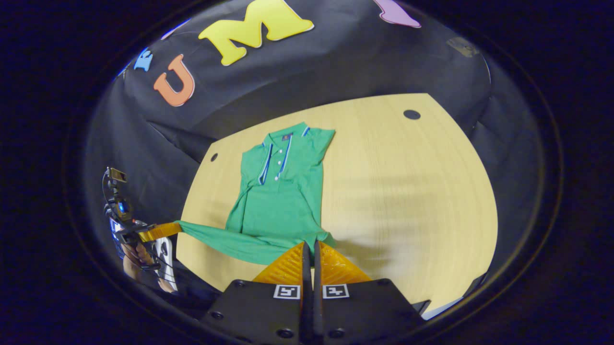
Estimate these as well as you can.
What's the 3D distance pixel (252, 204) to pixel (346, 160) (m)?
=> Around 0.275 metres, point to point.
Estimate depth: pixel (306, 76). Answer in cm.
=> That's 40.5 centimetres.
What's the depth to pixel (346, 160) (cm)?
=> It's 35.8 centimetres away.
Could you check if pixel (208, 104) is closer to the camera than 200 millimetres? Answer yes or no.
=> no
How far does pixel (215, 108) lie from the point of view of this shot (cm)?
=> Pixel (215, 108) sits about 52.0 centimetres away.
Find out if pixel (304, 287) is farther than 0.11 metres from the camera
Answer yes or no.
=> no
